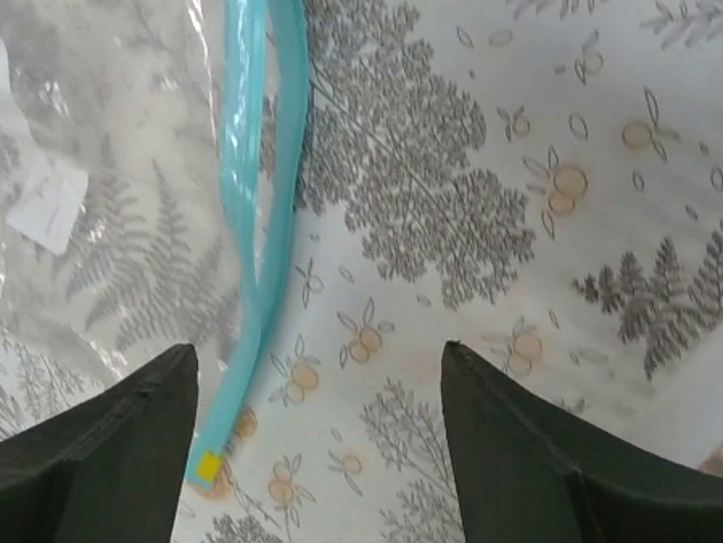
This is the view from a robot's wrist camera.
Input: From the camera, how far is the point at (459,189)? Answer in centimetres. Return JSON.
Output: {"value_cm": 22.8}
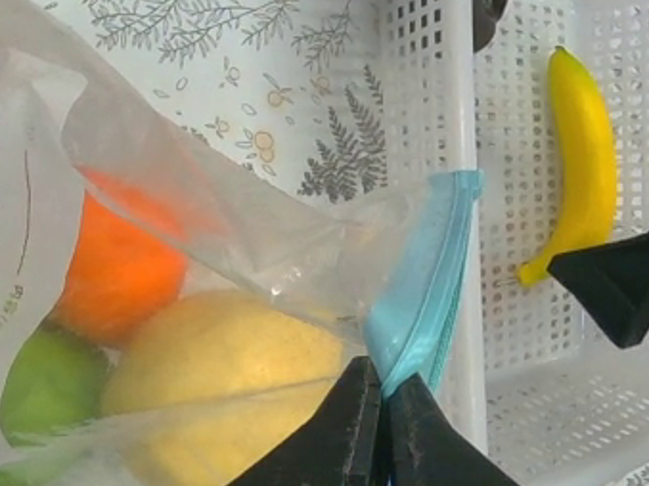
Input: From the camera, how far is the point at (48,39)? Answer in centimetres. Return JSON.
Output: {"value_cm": 34.1}
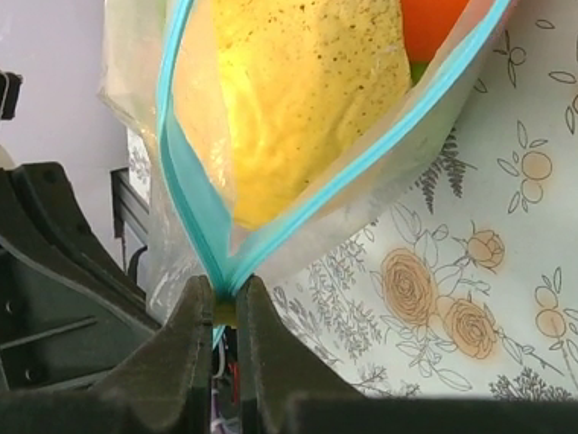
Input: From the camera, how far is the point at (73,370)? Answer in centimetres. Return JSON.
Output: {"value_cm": 23.8}
